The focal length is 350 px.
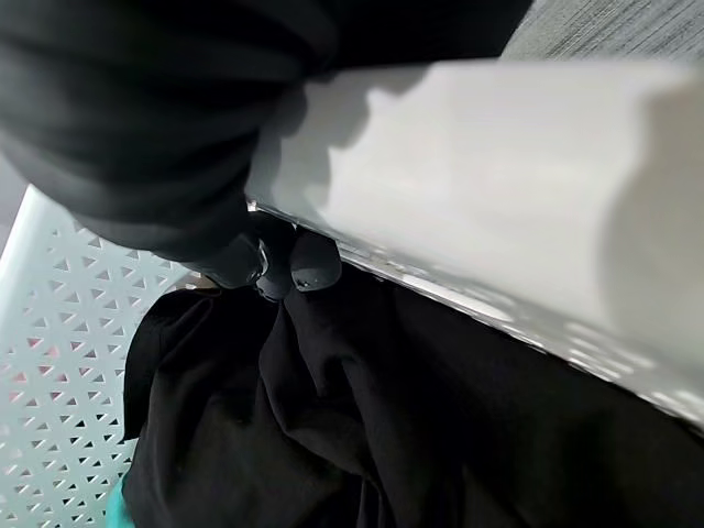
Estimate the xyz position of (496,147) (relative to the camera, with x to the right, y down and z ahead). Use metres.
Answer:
(0.024, -0.019, 0.050)

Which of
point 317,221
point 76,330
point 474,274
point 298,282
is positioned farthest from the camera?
point 76,330

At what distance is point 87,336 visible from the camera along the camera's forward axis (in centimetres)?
15.2

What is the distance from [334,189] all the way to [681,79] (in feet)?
0.169

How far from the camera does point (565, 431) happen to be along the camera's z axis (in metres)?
0.079

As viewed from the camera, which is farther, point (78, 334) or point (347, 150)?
point (78, 334)

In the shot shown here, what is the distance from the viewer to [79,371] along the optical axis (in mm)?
156

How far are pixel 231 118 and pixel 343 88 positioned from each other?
0.022 metres

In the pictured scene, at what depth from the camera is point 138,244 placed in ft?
0.264

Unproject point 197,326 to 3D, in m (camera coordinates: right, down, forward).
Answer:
(-0.057, 0.019, 0.145)

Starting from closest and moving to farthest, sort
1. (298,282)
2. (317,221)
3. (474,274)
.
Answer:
(474,274) < (317,221) < (298,282)

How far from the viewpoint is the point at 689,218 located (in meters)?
0.037

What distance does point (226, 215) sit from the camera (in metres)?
0.084

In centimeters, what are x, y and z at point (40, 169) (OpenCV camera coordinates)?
(-5.2, -2.0, 6.2)

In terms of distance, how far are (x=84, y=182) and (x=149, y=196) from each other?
0.011m

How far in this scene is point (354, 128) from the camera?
65 millimetres

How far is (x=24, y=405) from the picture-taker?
0.146 meters

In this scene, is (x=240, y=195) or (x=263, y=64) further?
(x=240, y=195)

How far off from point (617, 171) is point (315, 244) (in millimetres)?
69

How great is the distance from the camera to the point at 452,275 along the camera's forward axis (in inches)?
2.53

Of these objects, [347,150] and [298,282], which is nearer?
[347,150]

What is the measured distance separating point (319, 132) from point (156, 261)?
0.117 m
